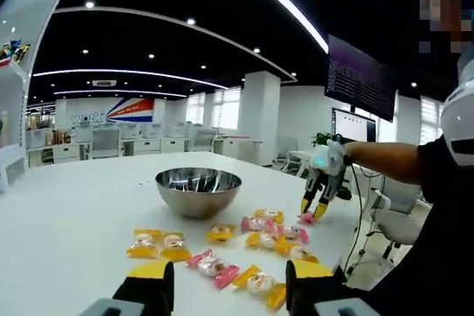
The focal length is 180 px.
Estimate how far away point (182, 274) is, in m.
0.236
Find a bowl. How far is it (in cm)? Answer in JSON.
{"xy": [196, 183], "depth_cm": 46.6}
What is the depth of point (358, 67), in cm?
66.6
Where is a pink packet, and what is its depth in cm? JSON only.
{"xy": [211, 267], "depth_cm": 23.9}
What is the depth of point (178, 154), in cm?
122.8
